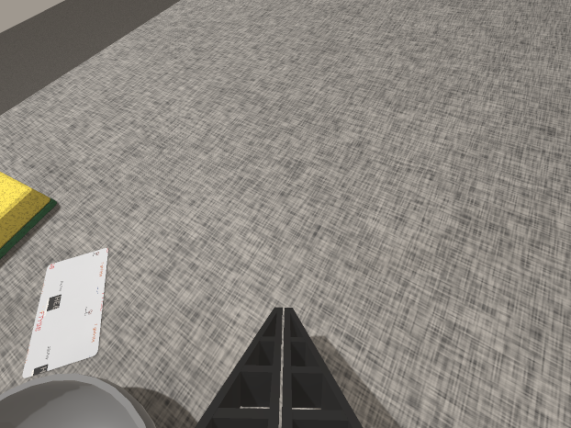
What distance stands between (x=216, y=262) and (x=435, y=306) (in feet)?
0.554

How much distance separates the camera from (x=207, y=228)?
0.679ft

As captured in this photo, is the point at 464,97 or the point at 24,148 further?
the point at 24,148

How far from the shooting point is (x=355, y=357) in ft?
0.495

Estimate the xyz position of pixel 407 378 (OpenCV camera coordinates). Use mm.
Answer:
(76, 104, 143)

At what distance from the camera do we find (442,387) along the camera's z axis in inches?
5.49

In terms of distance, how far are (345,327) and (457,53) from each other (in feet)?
1.186

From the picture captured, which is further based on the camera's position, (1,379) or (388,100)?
(388,100)

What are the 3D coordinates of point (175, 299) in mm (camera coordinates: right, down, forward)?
(-86, 67, 180)

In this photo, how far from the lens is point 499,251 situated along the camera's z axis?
172 millimetres

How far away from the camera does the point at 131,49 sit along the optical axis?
0.378m

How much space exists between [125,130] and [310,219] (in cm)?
25.8

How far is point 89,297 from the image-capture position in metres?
0.187

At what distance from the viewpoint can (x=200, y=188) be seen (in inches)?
9.00

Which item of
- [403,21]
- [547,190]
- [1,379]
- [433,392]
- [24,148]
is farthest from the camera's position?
[403,21]

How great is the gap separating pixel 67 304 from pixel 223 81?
29.8 cm

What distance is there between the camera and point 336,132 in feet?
0.806

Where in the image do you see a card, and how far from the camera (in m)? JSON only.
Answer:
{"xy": [68, 313], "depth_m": 0.183}
